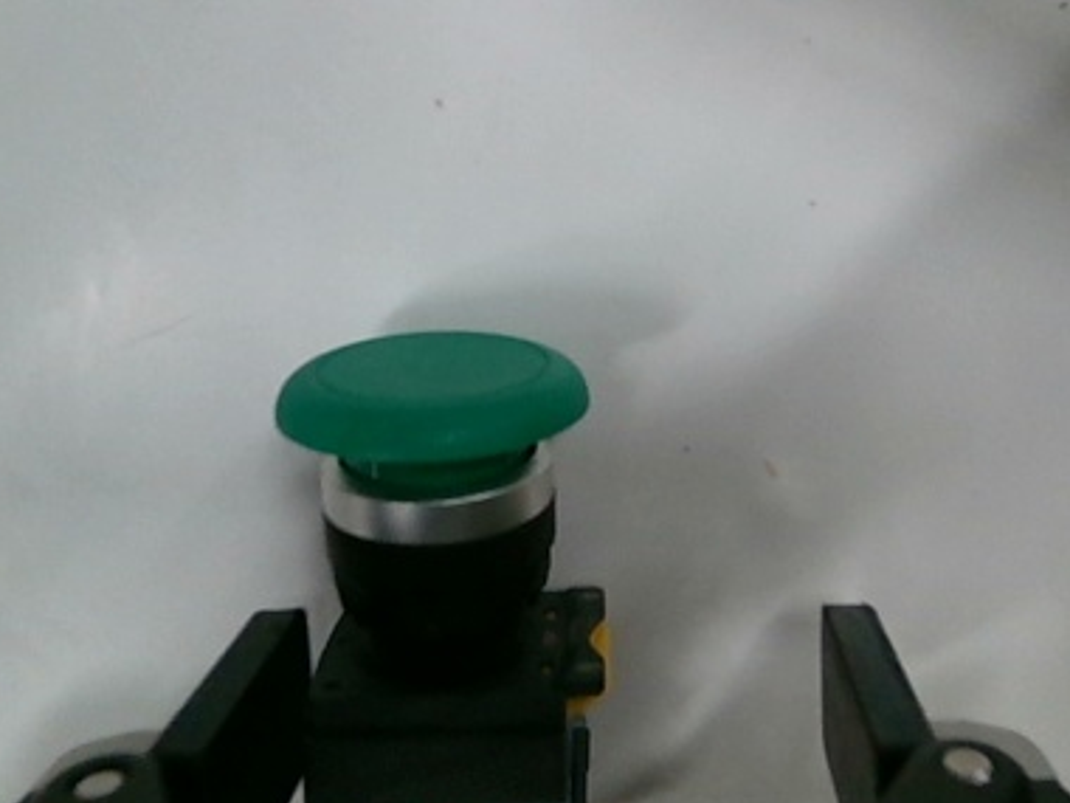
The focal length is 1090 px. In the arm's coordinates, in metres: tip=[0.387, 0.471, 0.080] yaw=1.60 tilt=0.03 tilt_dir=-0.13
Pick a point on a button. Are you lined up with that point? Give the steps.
Button: at (435, 401)
Where the gripper would land: (565, 652)
Gap right in the picture ≈ -0.015 m
Gap up in the picture ≈ 0.044 m
Picture right, in the arm's axes = (cos(yaw), sin(yaw)) = (cos(1.60), sin(1.60)) = (-0.029, 1.000)
Picture up, in the arm's axes = (-sin(yaw), cos(yaw)) = (-1.000, -0.029)
Move = gap right * picture right + gap up * picture up = -0.015 * (-0.029, 1.000) + 0.044 * (-1.000, -0.029) = (-0.044, -0.016) m
Target = tip + move = (0.387, 0.471) + (-0.044, -0.016) = (0.343, 0.455) m
Distance to move = sqrt((-0.044)^2 + (-0.016)^2) = 0.047 m
Lined up (within 0.02 m)? 0.047 >= 0.02, so no
